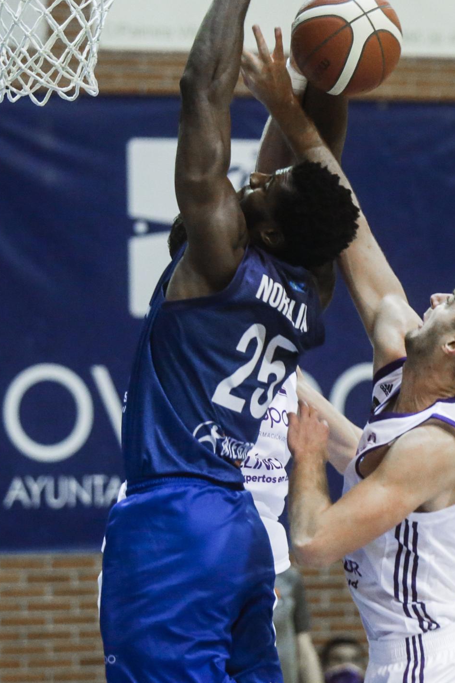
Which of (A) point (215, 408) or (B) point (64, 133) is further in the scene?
(B) point (64, 133)

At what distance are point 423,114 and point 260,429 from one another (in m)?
7.26

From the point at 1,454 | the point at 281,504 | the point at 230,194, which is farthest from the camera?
the point at 1,454

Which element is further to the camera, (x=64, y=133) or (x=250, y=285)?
(x=64, y=133)

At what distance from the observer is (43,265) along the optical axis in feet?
46.1

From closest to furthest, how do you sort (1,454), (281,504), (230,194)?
(230,194), (281,504), (1,454)

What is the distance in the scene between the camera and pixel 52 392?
14.0 meters

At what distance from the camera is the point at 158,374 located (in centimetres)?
587

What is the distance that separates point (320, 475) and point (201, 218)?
93cm

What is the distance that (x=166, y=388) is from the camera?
5.85m

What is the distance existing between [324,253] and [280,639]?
636 cm

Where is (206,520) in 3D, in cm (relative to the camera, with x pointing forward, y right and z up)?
(570, -5, -42)

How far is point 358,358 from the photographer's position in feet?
47.6

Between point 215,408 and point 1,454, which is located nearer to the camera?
point 215,408

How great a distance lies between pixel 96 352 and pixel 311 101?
7.07 m

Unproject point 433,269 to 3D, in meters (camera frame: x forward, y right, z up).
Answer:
(14.80, 1.27, 0.44)

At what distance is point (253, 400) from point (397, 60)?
1382mm

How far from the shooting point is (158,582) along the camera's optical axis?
562 cm

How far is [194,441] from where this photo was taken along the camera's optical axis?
19.0 ft

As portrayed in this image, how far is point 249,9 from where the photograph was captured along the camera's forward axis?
49.1 ft

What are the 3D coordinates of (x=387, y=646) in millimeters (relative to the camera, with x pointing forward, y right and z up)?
(6357, 421, -805)

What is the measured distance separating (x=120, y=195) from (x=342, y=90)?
7555 millimetres

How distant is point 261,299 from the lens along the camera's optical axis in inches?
230
